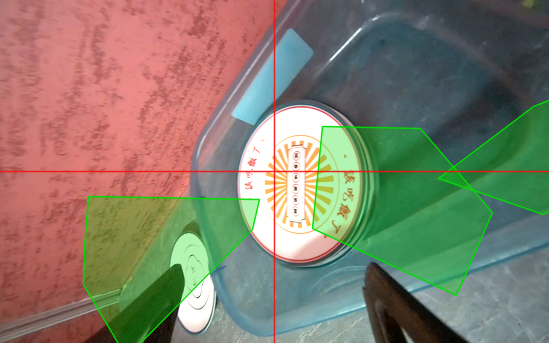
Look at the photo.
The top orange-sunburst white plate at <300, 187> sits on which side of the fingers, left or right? right
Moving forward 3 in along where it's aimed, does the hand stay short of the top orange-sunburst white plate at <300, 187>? yes
